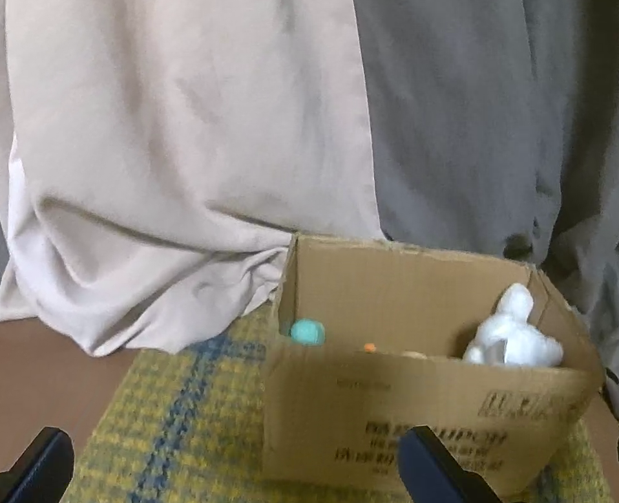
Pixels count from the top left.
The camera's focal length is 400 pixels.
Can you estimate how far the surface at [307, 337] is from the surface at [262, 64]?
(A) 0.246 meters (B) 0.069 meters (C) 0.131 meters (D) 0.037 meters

A

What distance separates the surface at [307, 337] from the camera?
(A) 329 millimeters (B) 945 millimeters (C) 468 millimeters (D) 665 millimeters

A

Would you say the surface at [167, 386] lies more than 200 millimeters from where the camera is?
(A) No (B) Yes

B

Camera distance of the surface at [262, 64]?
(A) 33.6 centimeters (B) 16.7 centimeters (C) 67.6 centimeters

A

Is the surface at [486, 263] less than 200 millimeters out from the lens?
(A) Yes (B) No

B

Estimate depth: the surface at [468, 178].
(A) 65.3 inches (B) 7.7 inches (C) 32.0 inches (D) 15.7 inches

D

